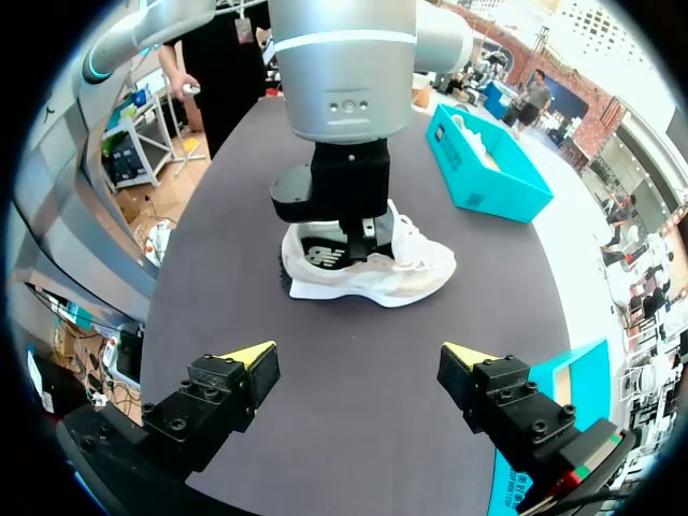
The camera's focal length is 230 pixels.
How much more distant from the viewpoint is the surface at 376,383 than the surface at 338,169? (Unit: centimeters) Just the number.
14.1

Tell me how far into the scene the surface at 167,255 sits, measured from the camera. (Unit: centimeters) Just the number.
33.1

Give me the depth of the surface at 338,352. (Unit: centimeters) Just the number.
32.0

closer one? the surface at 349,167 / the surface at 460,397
surface at 460,397

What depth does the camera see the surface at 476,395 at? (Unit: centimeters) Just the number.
6.8

